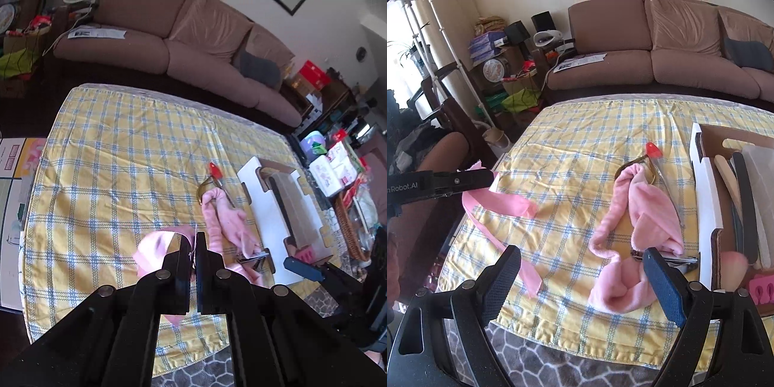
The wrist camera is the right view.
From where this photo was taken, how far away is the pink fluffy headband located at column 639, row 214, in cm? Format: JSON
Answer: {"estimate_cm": 19.3}
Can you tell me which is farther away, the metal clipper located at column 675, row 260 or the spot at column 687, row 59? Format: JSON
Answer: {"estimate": "spot at column 687, row 59"}
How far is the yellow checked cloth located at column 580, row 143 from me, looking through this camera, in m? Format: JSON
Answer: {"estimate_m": 0.351}
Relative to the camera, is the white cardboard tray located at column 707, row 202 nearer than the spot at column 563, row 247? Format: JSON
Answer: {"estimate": true}
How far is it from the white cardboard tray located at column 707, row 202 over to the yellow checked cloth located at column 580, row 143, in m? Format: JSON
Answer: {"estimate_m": 0.257}
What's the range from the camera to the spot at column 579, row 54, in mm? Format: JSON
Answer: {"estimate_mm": 1170}
